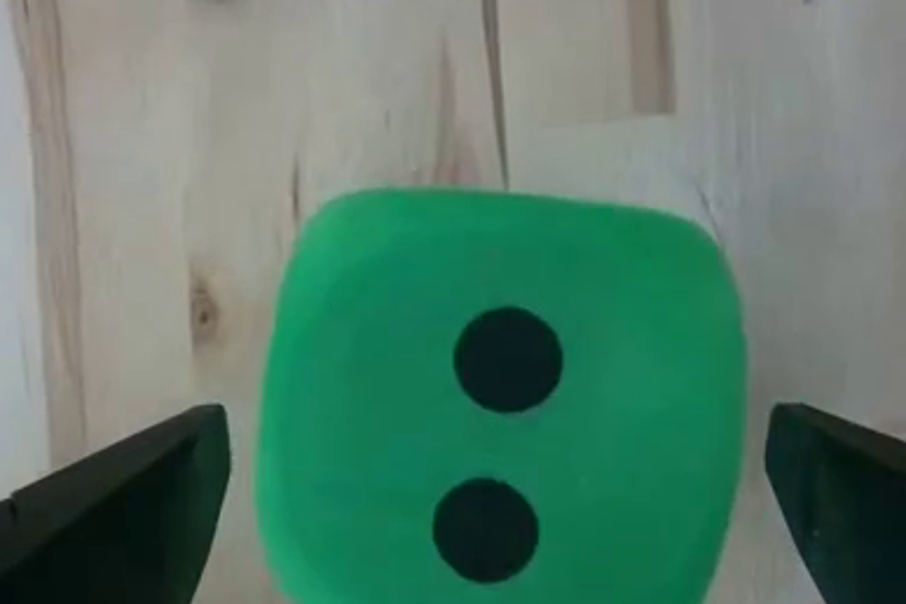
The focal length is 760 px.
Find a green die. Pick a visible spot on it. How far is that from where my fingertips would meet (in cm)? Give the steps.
Where the fingertips would meet: at (503, 431), depth ≈ 11.0 cm
Green die: at (502, 413), depth ≈ 11.8 cm
Ahead = object depth - fingertip depth = 11.8 - 11.0 = 0.8 cm
Right of the fingertips ≈ 0.1 cm
Down from the fingertips ≈ -0.1 cm
Total distance = sqrt(ahead^2 + right^2 + down^2) = sqrt(0.8^2 + 0.1^2 + (-0.1)^2) = 0.8 cm
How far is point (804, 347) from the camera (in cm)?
18.8
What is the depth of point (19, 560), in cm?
6.3
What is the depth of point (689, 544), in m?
0.117
